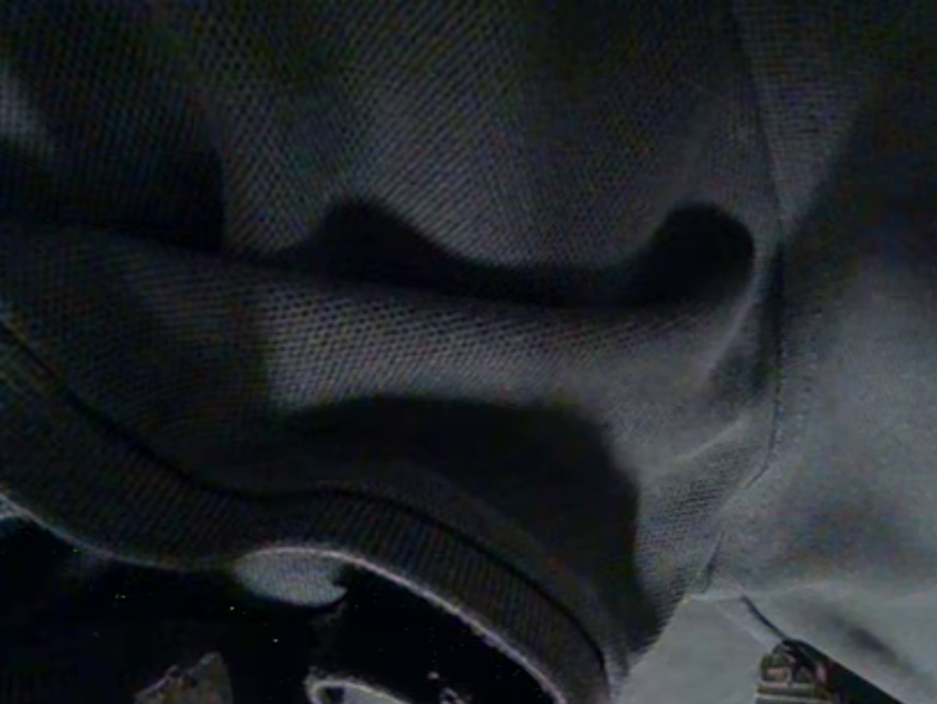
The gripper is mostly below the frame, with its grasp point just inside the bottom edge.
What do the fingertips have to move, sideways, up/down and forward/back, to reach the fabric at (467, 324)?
Left: 0.1 in, up: 1.6 in, forward: 0.9 in
